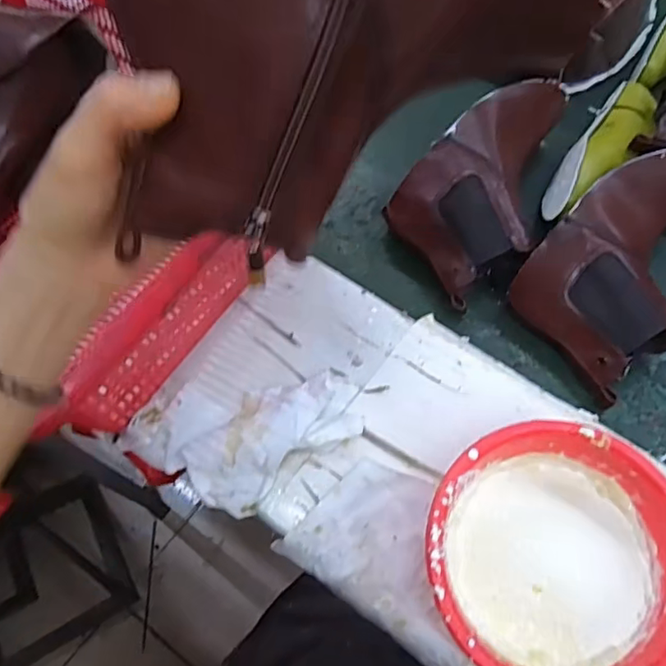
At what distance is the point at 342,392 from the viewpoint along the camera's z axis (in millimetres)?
526

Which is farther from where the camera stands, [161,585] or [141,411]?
[161,585]

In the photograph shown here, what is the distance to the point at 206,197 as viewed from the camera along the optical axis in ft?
0.862

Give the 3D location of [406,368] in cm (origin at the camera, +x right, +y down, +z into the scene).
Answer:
(7.1, 3.4, 53.4)

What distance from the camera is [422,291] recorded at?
61.8 cm

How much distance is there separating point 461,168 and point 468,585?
40.7 centimetres

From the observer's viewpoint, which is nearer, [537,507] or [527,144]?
[537,507]

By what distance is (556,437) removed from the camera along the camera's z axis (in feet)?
1.413

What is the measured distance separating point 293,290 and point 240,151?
0.335 meters

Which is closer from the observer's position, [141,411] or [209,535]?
[141,411]

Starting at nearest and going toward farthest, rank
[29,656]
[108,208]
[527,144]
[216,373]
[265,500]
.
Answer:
1. [108,208]
2. [265,500]
3. [216,373]
4. [527,144]
5. [29,656]

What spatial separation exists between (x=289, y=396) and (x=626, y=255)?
0.345 meters

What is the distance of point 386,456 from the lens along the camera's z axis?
0.499 metres

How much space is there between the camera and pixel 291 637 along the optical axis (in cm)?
51.3

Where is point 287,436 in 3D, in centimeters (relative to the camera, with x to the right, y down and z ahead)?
(-3.9, 9.0, 49.0)

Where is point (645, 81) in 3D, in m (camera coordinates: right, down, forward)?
(0.392, -0.314, 0.692)

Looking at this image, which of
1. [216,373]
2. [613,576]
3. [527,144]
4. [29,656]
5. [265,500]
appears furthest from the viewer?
[29,656]

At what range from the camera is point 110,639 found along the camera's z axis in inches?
44.45

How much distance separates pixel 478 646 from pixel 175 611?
977 mm

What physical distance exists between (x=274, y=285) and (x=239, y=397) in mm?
124

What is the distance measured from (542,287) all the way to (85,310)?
416mm

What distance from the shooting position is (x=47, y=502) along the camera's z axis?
1.192m

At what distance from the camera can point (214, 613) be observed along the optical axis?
118.7 cm
